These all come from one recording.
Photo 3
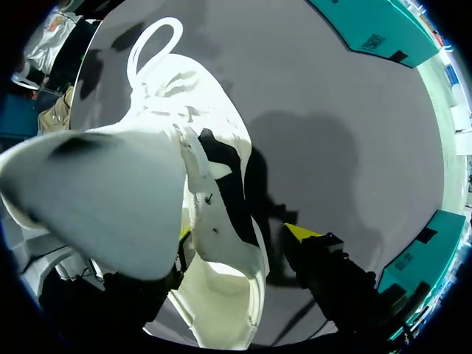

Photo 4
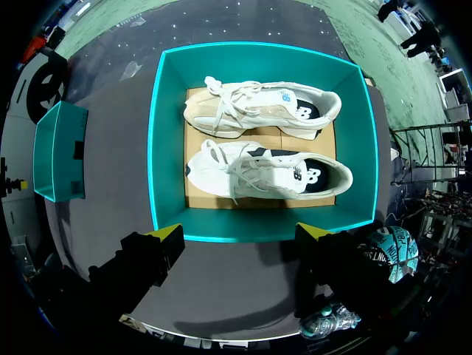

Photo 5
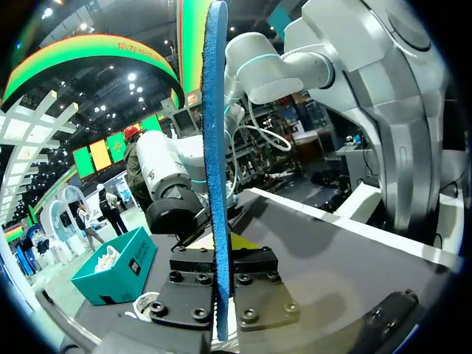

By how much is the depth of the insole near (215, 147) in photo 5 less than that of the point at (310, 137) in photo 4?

25.0 cm

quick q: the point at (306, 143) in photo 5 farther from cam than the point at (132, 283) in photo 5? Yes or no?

yes

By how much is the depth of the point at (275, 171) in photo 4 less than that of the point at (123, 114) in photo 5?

503.3 cm

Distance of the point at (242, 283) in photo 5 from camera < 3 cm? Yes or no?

no

